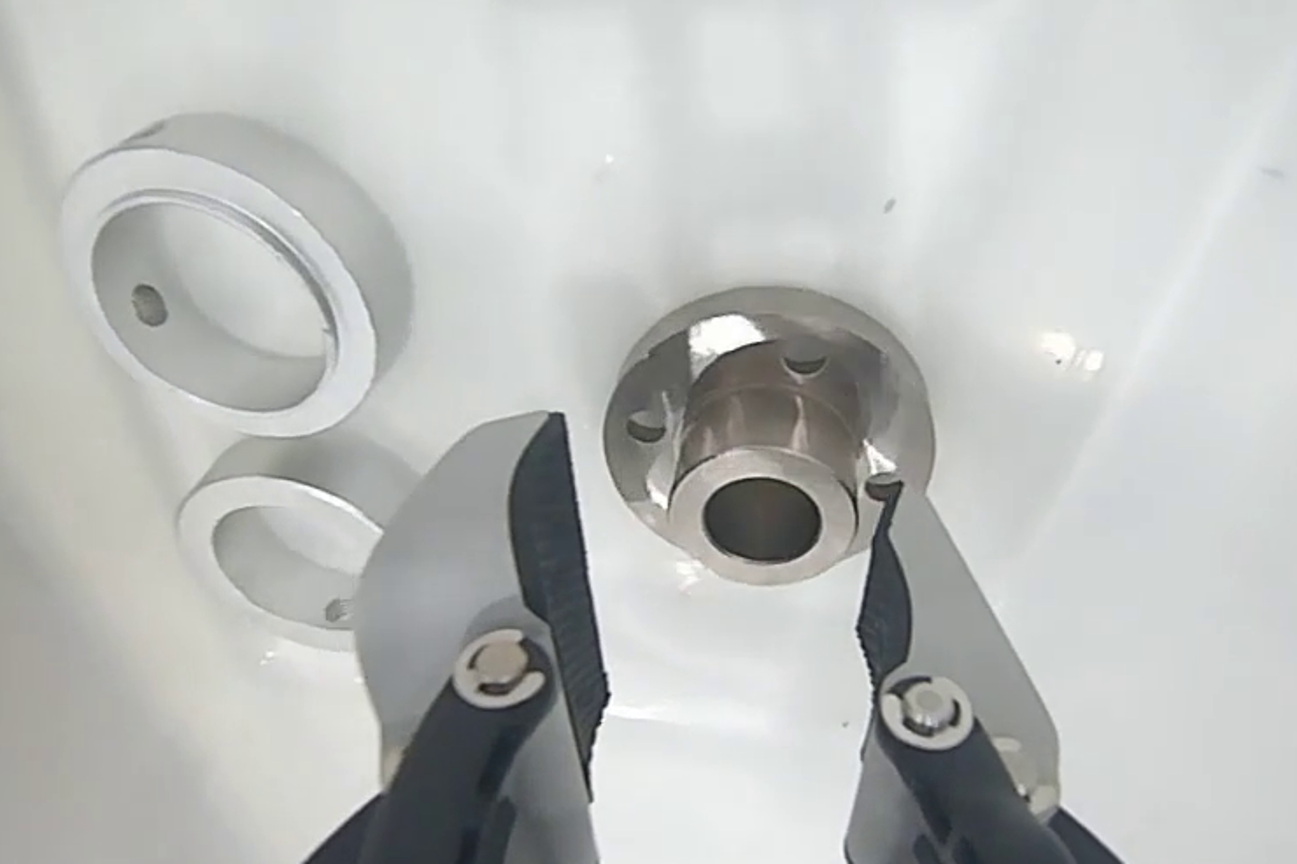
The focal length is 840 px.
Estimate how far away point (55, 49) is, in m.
0.114
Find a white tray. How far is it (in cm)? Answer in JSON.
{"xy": [1029, 7], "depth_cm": 10.3}
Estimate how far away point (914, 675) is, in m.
0.095
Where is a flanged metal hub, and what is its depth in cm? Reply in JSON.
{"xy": [772, 407], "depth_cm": 12.4}
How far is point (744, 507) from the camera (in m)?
0.130
